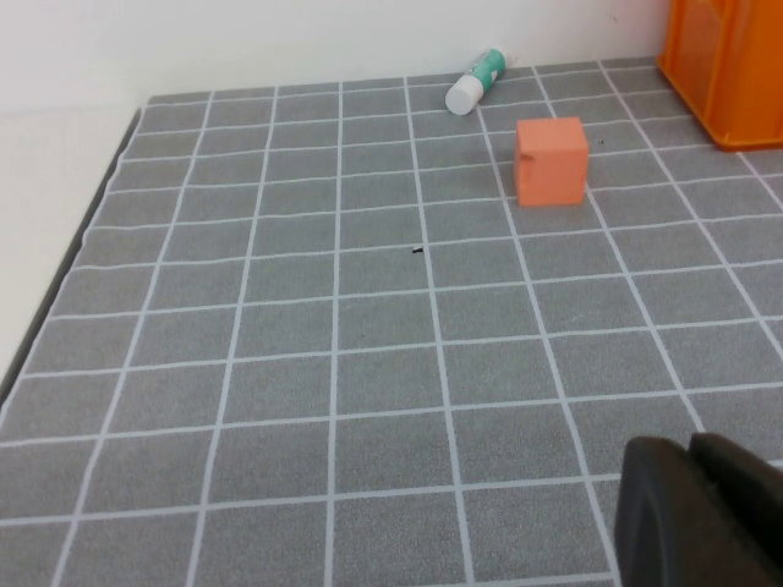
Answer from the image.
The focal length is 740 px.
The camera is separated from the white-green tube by 529mm.
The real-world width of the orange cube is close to 39mm.
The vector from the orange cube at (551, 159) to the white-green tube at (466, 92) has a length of 139mm.
